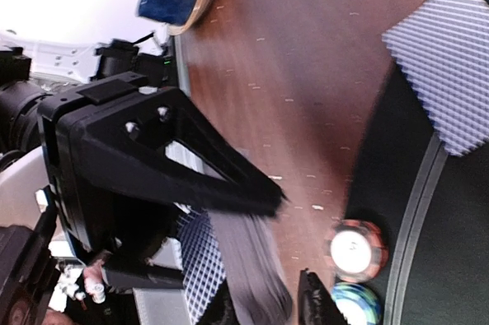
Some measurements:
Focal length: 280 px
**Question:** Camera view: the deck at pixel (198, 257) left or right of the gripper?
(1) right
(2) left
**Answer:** 2

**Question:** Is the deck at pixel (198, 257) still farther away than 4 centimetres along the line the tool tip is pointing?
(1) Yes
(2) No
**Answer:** 2

